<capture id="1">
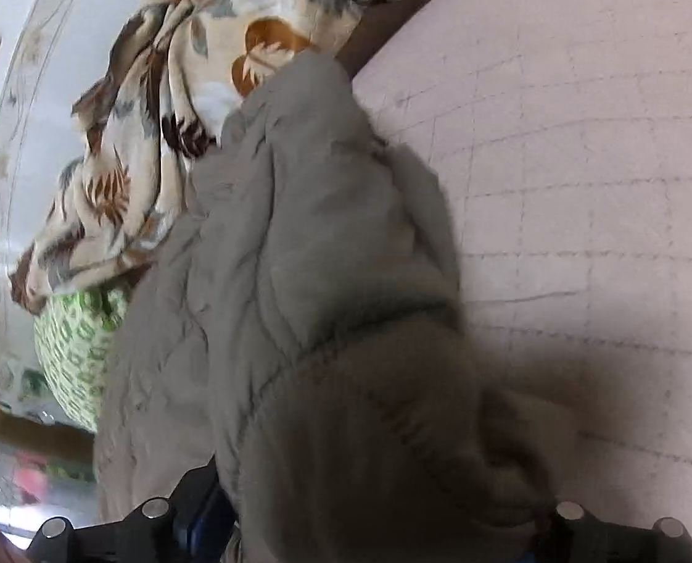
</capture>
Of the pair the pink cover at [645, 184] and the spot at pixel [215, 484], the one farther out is the pink cover at [645, 184].
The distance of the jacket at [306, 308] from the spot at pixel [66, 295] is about 66.7 centimeters.
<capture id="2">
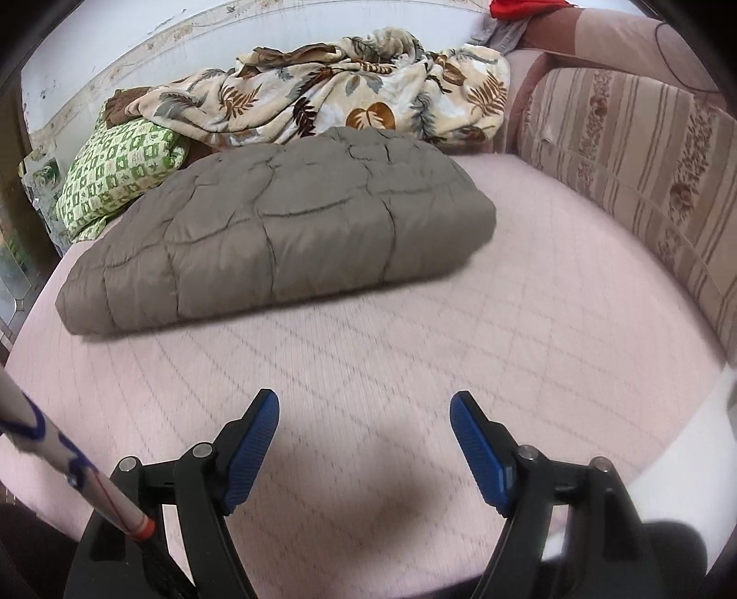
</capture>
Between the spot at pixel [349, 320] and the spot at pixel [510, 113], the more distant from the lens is the spot at pixel [510, 113].
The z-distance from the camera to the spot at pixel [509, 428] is 16.9 centimeters.
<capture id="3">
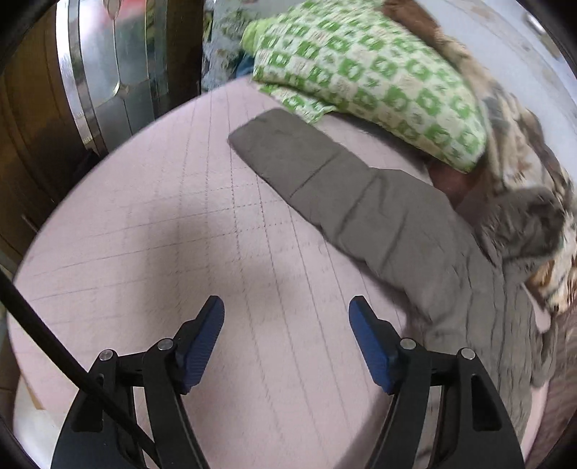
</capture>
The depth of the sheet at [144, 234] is 21.9 centimeters.
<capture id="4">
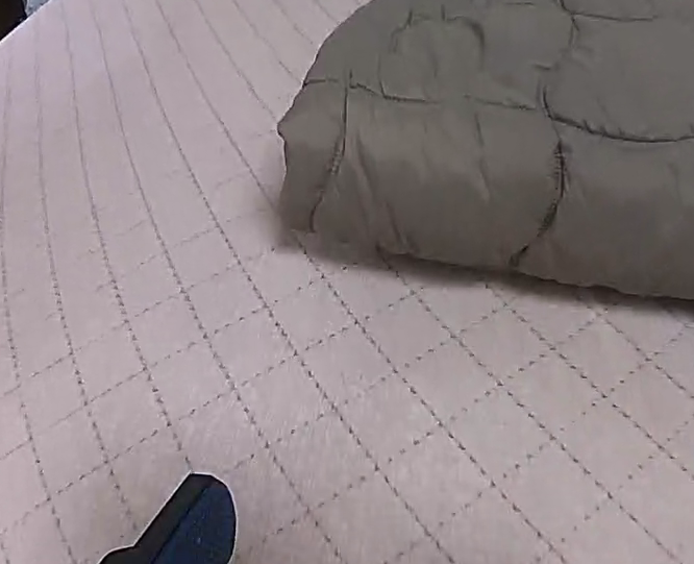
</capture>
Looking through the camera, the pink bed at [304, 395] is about 28.3 centimeters away.
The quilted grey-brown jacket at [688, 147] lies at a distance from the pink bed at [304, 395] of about 20.2 centimeters.
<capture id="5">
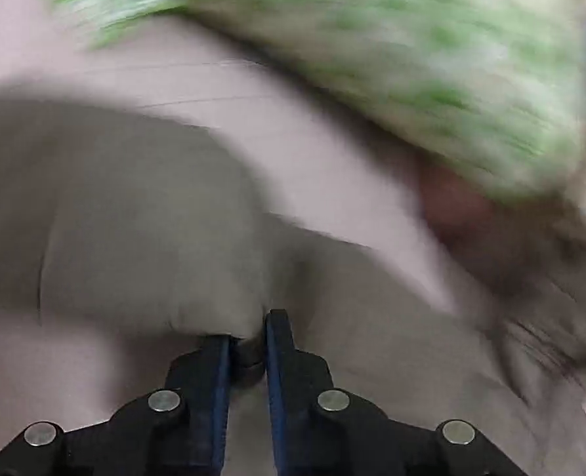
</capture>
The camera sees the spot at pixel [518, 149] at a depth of 23.2 centimeters.
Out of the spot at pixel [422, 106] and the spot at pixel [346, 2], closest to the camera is the spot at pixel [346, 2].
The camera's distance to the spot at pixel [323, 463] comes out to 7.0 centimeters.
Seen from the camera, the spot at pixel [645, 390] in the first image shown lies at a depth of 9.5 centimeters.
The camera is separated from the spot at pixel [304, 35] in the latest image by 22.5 centimeters.
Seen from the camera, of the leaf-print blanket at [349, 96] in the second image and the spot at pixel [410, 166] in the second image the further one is the leaf-print blanket at [349, 96] in the second image.
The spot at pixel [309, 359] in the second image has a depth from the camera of 22.5 centimeters.
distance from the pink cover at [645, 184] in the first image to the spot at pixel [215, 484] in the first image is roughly 18.3 centimeters
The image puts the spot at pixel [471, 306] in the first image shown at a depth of 17.0 centimeters.
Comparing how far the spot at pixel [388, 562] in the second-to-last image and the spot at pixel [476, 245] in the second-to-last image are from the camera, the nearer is the spot at pixel [388, 562] in the second-to-last image.
